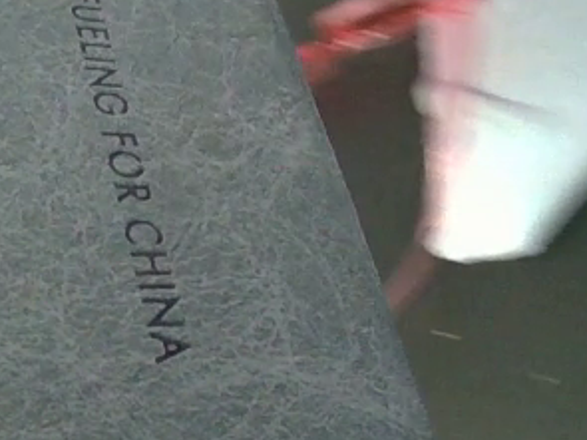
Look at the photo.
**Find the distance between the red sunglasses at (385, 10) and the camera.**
35.1cm

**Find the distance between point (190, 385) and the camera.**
8.6cm

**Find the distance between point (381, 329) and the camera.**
10.1cm

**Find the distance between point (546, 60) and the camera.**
31.6cm

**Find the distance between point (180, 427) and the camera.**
8.3cm

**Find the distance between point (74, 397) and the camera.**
8.1cm

